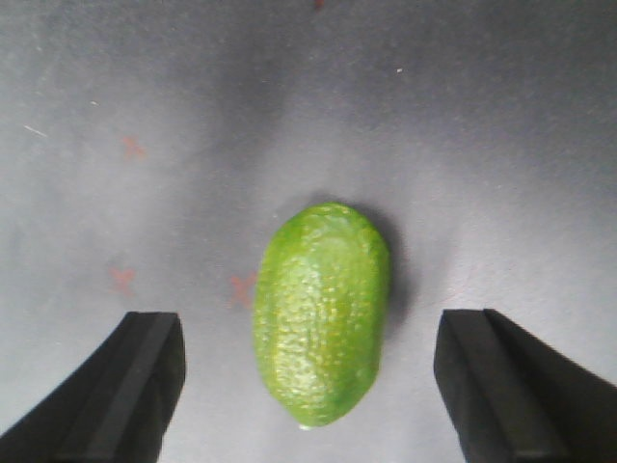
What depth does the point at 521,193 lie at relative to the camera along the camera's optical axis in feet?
0.663

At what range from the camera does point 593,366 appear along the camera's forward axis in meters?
0.200

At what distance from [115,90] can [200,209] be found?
6.7 centimetres

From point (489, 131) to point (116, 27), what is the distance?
171 millimetres

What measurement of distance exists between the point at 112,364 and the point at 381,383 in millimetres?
140

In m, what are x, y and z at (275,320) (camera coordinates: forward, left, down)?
(0.167, 0.011, 0.037)

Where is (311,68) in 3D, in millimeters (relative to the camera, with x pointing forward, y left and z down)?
(209, -2, -65)

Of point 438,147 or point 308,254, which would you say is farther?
point 438,147

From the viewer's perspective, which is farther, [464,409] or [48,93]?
[48,93]

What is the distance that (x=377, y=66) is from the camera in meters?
0.207

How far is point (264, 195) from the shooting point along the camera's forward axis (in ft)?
0.692

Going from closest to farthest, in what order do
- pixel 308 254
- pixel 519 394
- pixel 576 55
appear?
pixel 519 394 < pixel 308 254 < pixel 576 55

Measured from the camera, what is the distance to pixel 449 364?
108 mm

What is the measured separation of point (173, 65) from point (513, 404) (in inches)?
7.49

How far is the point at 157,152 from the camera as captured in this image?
215mm

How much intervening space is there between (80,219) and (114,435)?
0.163 m

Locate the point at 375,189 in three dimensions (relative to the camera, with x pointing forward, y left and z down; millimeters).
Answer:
(207, -30, -11)

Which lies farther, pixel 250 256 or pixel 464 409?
pixel 250 256

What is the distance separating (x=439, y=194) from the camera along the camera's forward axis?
20.5 centimetres

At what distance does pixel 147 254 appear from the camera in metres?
0.215

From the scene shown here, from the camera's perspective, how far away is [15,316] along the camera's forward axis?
0.722 feet

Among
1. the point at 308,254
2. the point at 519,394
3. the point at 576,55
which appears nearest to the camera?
the point at 519,394

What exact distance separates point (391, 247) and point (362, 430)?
81mm
